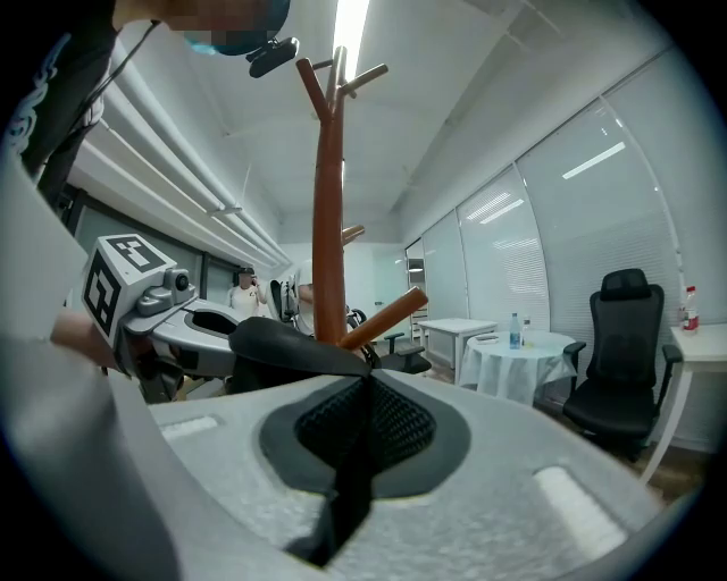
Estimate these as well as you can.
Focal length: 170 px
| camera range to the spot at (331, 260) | 16 cm. |
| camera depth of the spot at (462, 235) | 222 cm. |
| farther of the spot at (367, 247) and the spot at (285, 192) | The spot at (367, 247). |
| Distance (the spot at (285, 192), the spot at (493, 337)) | 403 cm. |
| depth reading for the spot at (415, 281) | 430 cm. |
